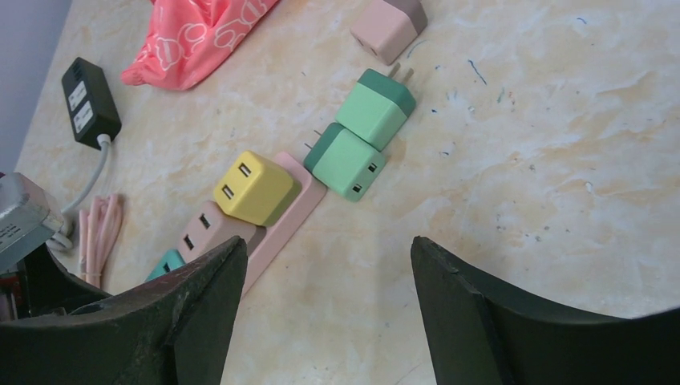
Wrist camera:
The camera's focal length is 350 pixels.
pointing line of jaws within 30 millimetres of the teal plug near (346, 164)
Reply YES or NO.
NO.
